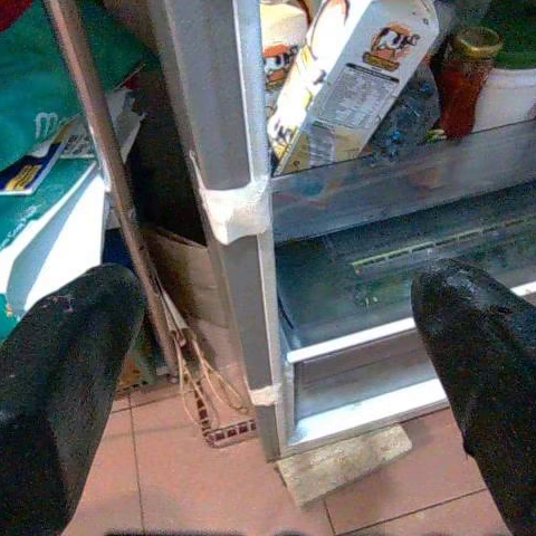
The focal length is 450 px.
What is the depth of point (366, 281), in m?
0.479
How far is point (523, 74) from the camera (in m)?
0.402
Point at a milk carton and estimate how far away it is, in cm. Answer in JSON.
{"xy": [362, 53], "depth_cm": 33.4}
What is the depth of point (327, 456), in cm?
69.2
